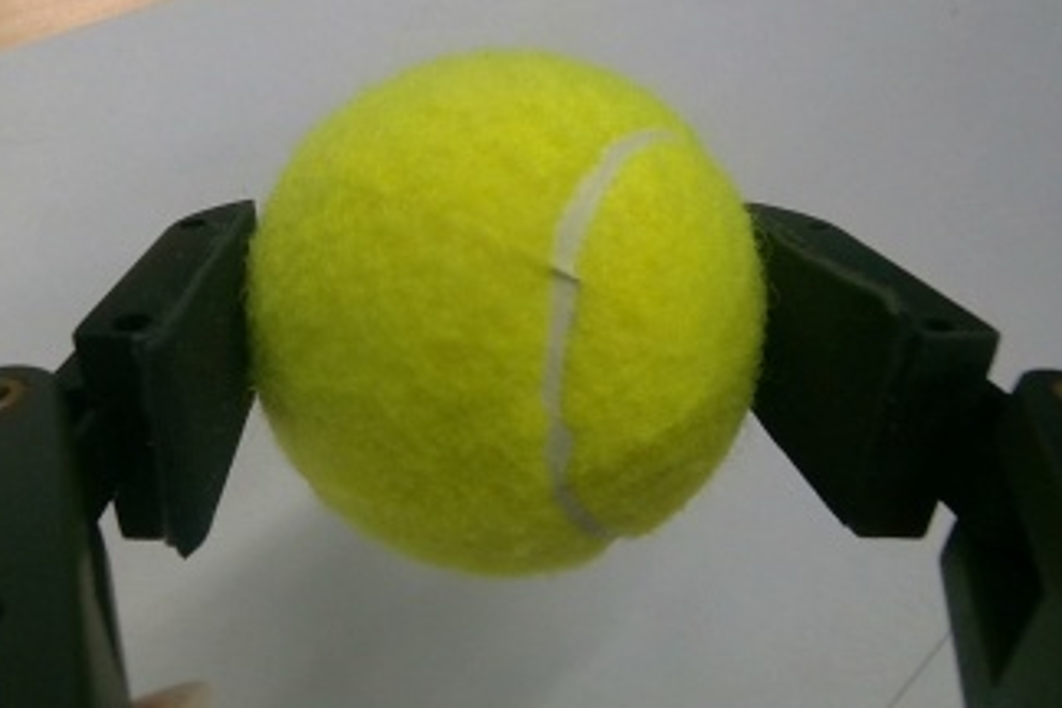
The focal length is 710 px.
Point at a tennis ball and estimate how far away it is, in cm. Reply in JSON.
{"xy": [503, 306], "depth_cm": 7.7}
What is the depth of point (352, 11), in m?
0.255
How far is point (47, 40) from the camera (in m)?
0.223
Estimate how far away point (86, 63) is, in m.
0.220
